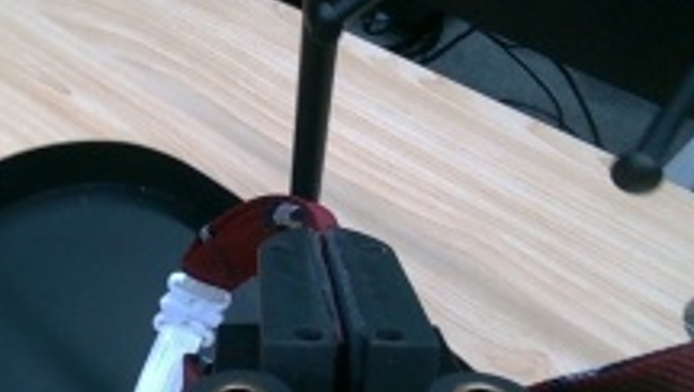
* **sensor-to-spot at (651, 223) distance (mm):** 391
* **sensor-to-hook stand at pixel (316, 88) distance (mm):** 228
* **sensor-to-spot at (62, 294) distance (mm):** 307
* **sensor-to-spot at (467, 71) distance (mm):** 1675
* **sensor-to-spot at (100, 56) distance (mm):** 453
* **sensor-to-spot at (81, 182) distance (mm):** 356
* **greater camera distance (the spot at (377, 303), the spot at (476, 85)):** spot at (476, 85)
